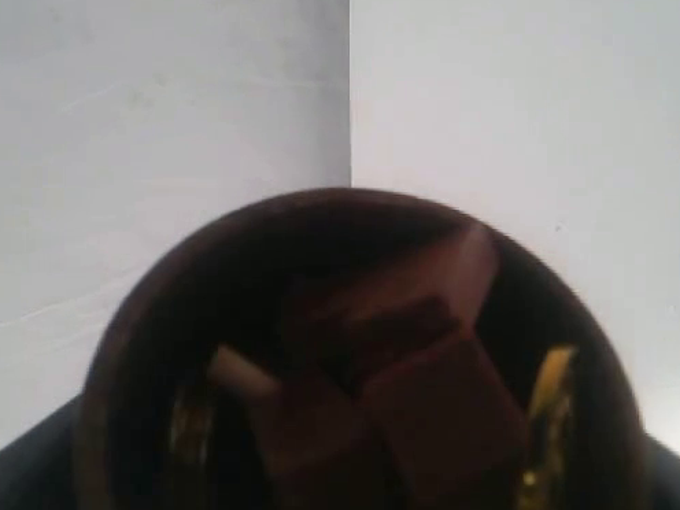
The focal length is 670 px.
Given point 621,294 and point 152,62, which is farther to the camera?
point 152,62

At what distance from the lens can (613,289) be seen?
425mm

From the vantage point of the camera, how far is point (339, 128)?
27.91 inches

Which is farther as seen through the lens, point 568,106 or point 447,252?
point 568,106

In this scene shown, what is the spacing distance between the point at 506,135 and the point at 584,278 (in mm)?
113

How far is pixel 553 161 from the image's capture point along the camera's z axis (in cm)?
44.0

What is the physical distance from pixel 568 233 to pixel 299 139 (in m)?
0.33

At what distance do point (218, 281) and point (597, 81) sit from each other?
0.34 m

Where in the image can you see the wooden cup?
(357, 357)

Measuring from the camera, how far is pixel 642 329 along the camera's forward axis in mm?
413

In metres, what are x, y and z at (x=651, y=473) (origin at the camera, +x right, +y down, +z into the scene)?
(0.040, 0.028, 0.088)

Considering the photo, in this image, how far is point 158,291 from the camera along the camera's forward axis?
0.09m

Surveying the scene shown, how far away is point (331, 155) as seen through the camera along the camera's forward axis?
2.345ft

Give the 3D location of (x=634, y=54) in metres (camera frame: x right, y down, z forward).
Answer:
(0.150, -0.103, 0.350)

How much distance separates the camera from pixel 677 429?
41.0cm

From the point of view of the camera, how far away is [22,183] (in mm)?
555

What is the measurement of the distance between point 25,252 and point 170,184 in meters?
0.14

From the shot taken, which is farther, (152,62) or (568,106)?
(152,62)
